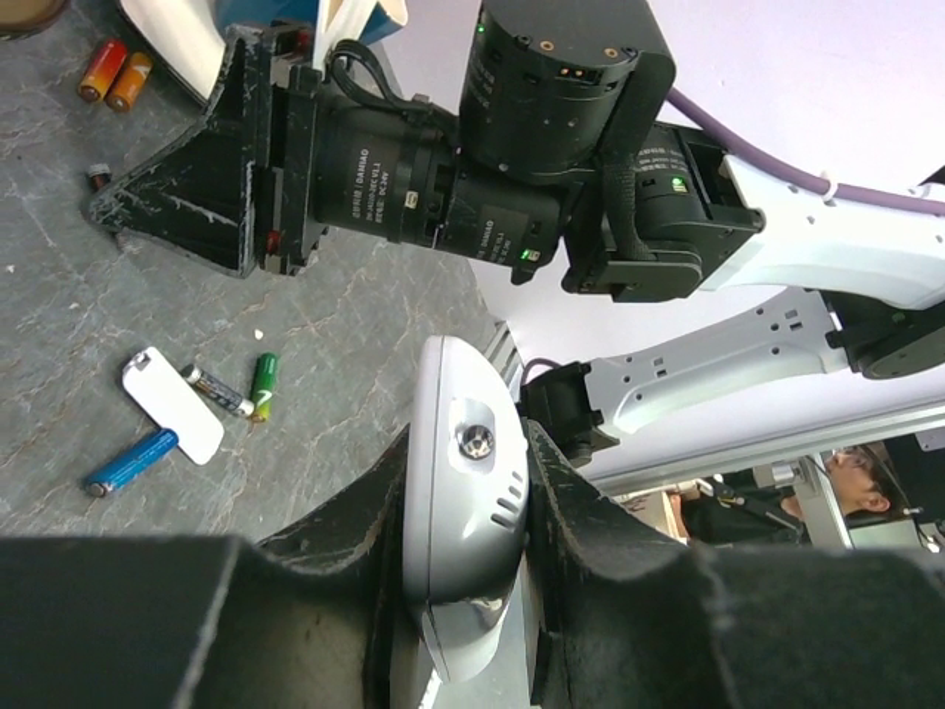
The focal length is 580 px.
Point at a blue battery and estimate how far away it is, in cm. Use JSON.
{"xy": [158, 443], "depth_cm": 25.4}
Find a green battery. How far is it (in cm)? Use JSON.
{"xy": [263, 383], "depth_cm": 33.2}
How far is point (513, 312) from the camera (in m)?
0.856
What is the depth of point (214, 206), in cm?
25.1
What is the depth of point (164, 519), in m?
0.257
